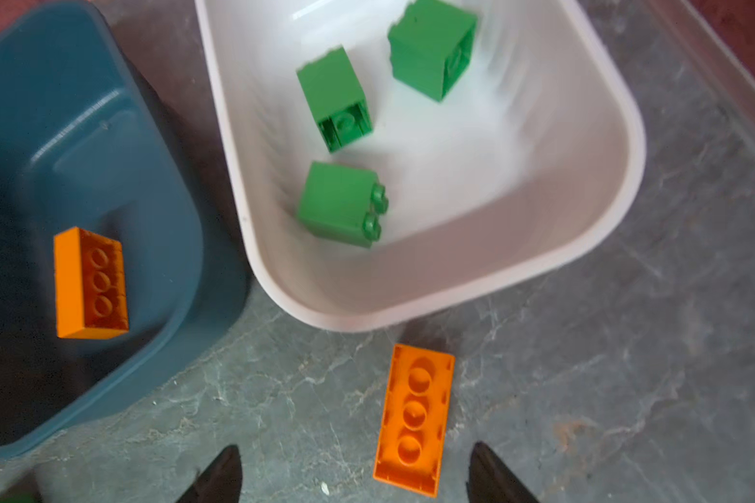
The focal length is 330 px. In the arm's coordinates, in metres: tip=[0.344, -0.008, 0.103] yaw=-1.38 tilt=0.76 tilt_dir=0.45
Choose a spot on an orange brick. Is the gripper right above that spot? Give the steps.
Orange brick: pixel (408, 459)
Where the gripper would land: (383, 424)
Offset right in the picture ≈ 0.011 m
Offset up in the picture ≈ -0.015 m
Picture right, in the arm's axes = (cos(yaw), sin(yaw)) = (cos(-1.38), sin(-1.38)) = (0.190, -0.982)
Picture up, in the arm's axes = (-sin(yaw), cos(yaw)) = (0.982, 0.190)
Move = offset right × picture right + offset up × picture up = 0.011 × (0.190, -0.982) + (-0.015) × (0.982, 0.190) = (-0.013, -0.014) m
Target = tip + move = (0.344, -0.008) + (-0.013, -0.014) = (0.331, -0.022) m
Length of the move = √((-0.013)² + (-0.014)²) = 0.019 m
Lined up (within 0.02 m)? 0.019 < 0.02, so yes
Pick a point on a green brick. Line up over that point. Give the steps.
Green brick: pixel (331, 85)
Where the gripper would land: (383, 424)
Offset right in the picture ≈ -0.021 m
Offset up in the picture ≈ 0.176 m
Picture right, in the arm's axes = (cos(yaw), sin(yaw)) = (cos(-1.38), sin(-1.38)) = (0.190, -0.982)
Picture up, in the arm's axes = (-sin(yaw), cos(yaw)) = (0.982, 0.190)
Move = offset right × picture right + offset up × picture up = -0.021 × (0.190, -0.982) + 0.176 × (0.982, 0.190) = (0.169, 0.054) m
Target = tip + move = (0.344, -0.008) + (0.169, 0.054) = (0.513, 0.046) m
Length of the move = √(0.169² + 0.054²) = 0.177 m
Lined up before moving (within 0.02 m)? 0.177 ≥ 0.02, so no
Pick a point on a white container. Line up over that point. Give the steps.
White container: pixel (508, 168)
Where the gripper would land: (383, 424)
Offset right in the picture ≈ 0.077 m
Offset up in the picture ≈ 0.132 m
Picture right, in the arm's axes = (cos(yaw), sin(yaw)) = (cos(-1.38), sin(-1.38)) = (0.190, -0.982)
Picture up, in the arm's axes = (-sin(yaw), cos(yaw)) = (0.982, 0.190)
Move = offset right × picture right + offset up × picture up = 0.077 × (0.190, -0.982) + 0.132 × (0.982, 0.190) = (0.144, -0.051) m
Target = tip + move = (0.344, -0.008) + (0.144, -0.051) = (0.488, -0.059) m
Length of the move = √(0.144² + (-0.051)²) = 0.153 m
Lined up before moving (within 0.02 m)? 0.153 ≥ 0.02, so no
